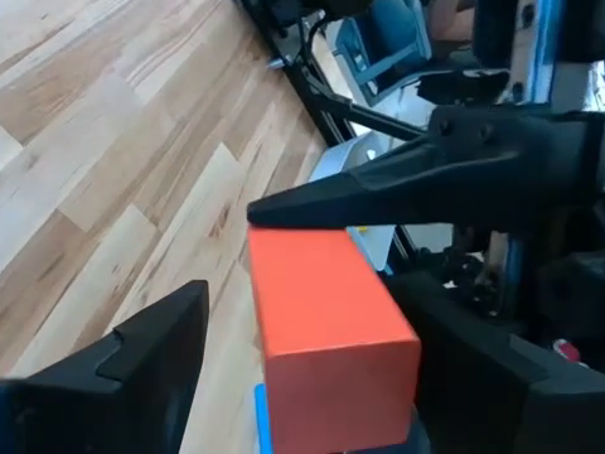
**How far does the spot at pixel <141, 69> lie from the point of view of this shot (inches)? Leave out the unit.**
15.1

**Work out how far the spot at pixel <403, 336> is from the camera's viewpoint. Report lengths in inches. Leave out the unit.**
3.2

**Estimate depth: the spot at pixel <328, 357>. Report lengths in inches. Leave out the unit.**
3.1

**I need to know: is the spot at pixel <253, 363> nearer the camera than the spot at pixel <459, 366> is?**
No

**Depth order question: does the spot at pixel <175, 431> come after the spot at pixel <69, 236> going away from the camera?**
No

